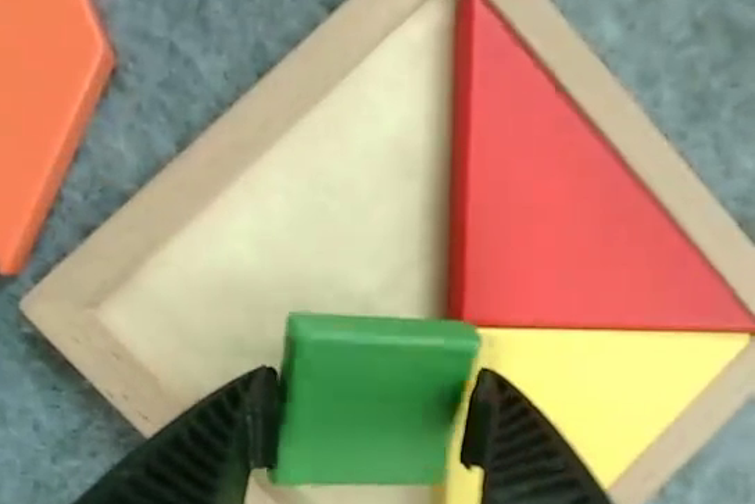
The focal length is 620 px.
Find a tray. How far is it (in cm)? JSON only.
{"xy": [77, 303], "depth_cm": 12.0}
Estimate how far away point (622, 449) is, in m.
0.136
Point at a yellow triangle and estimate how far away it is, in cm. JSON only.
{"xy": [601, 389], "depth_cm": 13.5}
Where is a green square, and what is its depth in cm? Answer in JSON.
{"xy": [371, 389], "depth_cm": 11.4}
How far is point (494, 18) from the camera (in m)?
0.129
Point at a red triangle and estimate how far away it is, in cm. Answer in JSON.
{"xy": [547, 214], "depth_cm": 13.1}
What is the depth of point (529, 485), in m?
0.092
